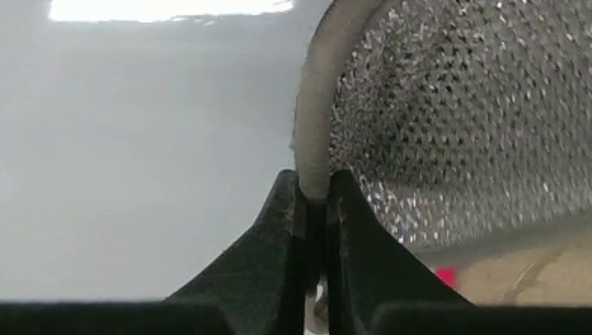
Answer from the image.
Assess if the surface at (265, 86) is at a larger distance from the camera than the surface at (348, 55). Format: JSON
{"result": true}
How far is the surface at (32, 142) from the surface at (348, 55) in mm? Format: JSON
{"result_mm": 105}
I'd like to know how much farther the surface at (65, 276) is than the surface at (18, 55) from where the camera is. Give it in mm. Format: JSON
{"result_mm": 51}
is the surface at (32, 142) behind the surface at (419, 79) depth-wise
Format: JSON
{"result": true}
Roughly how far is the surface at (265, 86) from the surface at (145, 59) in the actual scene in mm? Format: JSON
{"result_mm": 31}
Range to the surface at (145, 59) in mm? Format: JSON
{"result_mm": 163}
